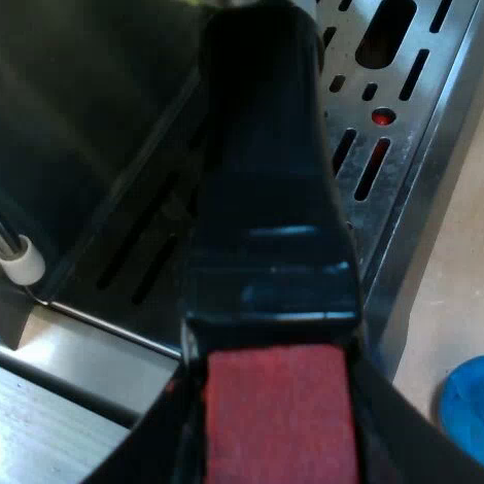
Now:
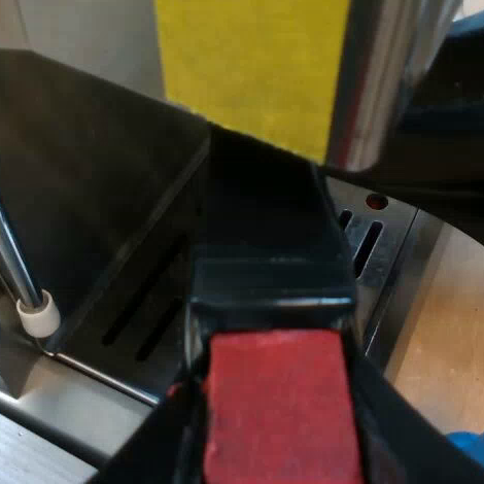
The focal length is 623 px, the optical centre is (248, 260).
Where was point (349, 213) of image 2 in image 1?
[353, 132]
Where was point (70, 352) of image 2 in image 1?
[66, 299]
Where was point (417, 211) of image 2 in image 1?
[429, 123]
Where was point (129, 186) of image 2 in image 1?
[110, 121]
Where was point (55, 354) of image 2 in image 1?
[49, 303]
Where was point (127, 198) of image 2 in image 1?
[110, 134]
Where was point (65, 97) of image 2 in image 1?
[15, 21]
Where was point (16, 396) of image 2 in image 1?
[13, 347]
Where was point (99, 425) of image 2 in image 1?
[98, 371]
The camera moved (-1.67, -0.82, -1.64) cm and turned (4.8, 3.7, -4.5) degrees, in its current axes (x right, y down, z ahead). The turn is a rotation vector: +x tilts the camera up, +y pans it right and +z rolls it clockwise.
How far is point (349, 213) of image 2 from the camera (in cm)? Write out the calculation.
Same point in image 1: (353, 132)
Lens distortion: small
Without the rotation = (353, 132) rotated by (-4.8, -3.7, 4.5) degrees = (318, 193)
Shift in x = 318 - 349 = -31 px
Pixels from centre = 318 - 248 = 70 px
Depth = (focal length · move right - pixels from centre · move ahead) / shift = (623 · (-1.67) - 70 · (-1.64)) / (-31) = (-1040.41 - (-114.8)) / (-31) = -925.61 / (-31) = 29.9 cm
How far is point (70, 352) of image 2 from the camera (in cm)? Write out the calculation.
Same point in image 1: (66, 299)
Lens distortion: small
Without the rotation = (66, 299) rotated by (-4.8, -3.7, 4.5) degrees = (15, 337)
Shift in x = 15 - 70 = -55 px
Pixels from centre = 15 - 248 = -233 px
Depth = (focal length · move right - pixels from centre · move ahead) / shift = (623 · (-1.67) - (-233) · (-1.64)) / (-55) = (-1040.41 - 382.12) / (-55) = -1422.53 / (-55) = 25.9 cm
